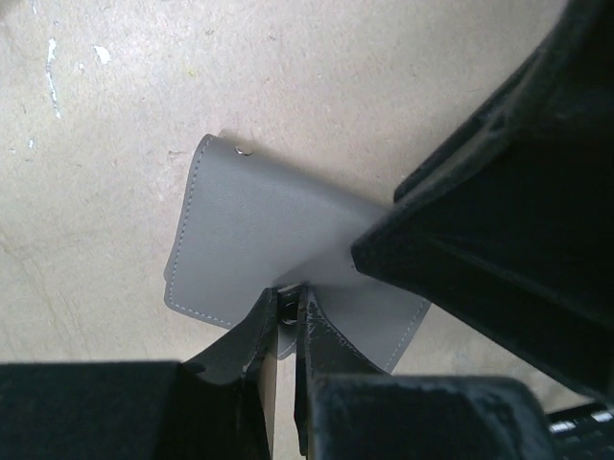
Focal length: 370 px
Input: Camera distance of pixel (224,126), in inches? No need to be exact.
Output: approximately 6 in
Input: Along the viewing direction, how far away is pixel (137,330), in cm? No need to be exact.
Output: approximately 19 cm
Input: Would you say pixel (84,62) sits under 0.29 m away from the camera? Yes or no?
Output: yes
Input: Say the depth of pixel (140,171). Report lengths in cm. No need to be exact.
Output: approximately 16 cm
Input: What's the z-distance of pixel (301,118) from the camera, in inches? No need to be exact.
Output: approximately 6 in
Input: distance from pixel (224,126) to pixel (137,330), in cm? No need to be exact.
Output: approximately 11 cm
